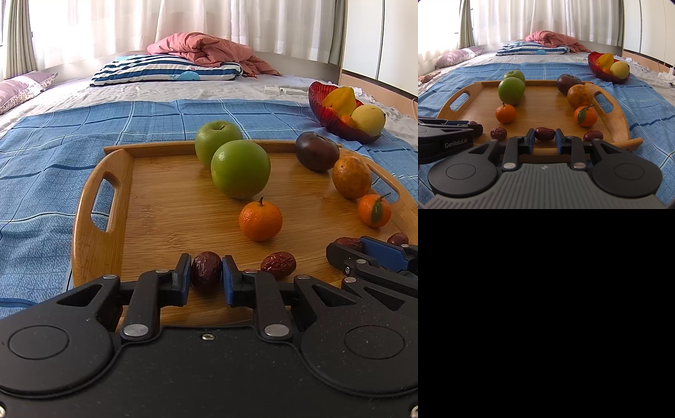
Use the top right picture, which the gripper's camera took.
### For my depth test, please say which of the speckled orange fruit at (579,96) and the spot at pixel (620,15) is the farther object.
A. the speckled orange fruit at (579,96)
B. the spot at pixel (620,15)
B. the spot at pixel (620,15)

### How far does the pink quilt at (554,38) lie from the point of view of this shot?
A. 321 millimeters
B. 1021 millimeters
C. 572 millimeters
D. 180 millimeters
B. 1021 millimeters

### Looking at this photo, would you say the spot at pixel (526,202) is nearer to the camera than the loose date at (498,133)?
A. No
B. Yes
B. Yes

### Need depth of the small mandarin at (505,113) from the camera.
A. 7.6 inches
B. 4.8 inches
A. 7.6 inches

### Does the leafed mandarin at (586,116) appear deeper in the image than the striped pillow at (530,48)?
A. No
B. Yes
A. No

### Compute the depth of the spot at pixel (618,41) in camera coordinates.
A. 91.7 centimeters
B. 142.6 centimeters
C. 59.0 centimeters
B. 142.6 centimeters

